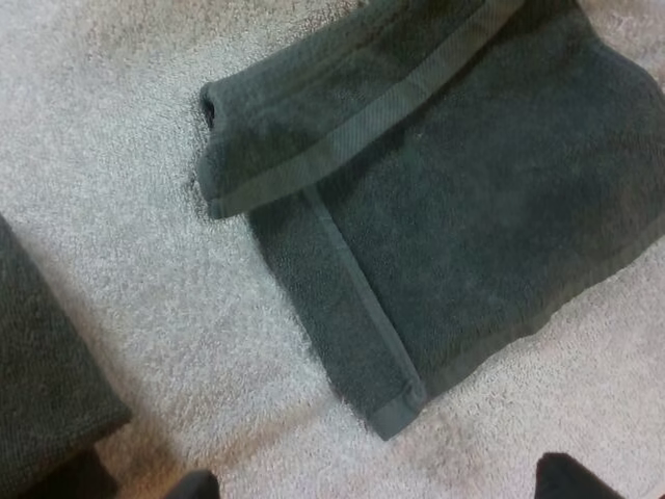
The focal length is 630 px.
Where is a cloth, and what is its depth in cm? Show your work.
Pixel: (440, 179)
Edge pixels: (341, 21), (551, 313)
Apparent size = √((551 − 341)² + (313 − 21)²) = 360 px
Physical size ≈ 19.2 cm
Depth = focal length × physical size / apparent size = 630 × 19.2 / 360 = 33.6 cm
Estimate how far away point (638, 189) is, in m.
0.353
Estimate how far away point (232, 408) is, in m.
0.306
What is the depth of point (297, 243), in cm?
32.2
